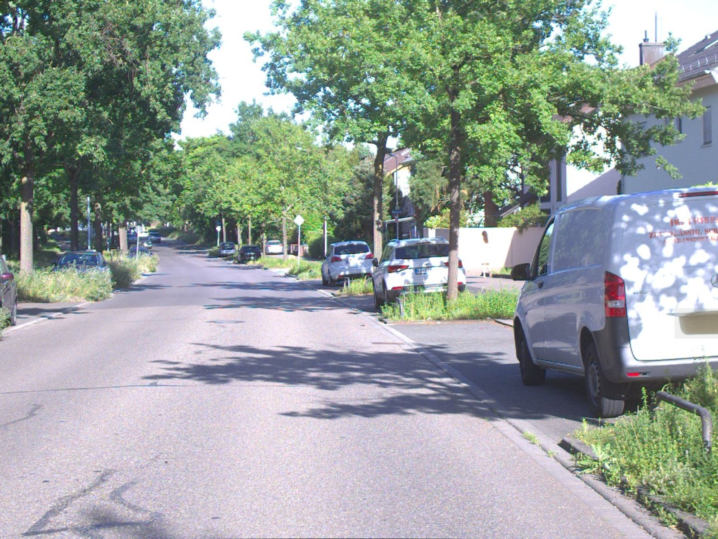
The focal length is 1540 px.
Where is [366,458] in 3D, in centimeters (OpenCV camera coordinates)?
(5, 134, 1096)

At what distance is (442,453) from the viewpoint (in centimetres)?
1121

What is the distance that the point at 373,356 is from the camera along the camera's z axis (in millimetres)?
20932

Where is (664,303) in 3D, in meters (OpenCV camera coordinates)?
(2.47, 0.28, 12.47)

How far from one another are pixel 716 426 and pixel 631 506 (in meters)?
0.98

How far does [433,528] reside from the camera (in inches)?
327

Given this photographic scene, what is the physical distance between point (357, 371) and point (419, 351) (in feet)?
9.89

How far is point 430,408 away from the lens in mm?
14466

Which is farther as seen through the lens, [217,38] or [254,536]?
[217,38]

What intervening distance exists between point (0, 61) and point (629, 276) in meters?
33.0

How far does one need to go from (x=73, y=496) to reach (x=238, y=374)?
864cm

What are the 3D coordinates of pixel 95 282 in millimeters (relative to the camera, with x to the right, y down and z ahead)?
(-7748, 385, 45069)

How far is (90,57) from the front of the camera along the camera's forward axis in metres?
42.8

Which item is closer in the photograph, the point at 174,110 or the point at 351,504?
the point at 351,504

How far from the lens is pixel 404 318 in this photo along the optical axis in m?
29.6

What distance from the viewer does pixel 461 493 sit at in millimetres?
9396

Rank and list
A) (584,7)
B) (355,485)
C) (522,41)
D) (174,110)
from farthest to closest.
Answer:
(174,110), (584,7), (522,41), (355,485)

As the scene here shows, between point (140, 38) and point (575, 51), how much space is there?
678 inches

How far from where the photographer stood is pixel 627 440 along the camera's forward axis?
35.7ft

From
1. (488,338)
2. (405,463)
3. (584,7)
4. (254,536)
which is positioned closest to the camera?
(254,536)

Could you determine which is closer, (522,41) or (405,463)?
(405,463)

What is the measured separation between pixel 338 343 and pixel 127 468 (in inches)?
517

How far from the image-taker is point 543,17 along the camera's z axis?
28929 mm
